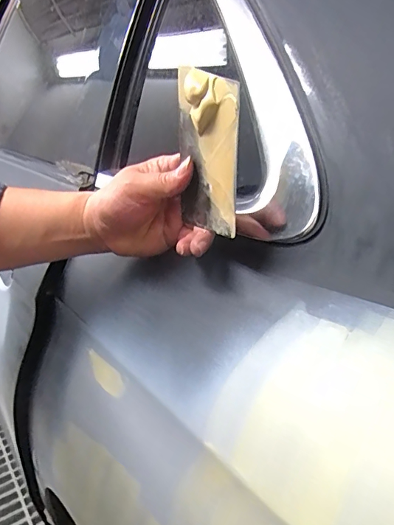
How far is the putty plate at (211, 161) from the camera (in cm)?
29.7
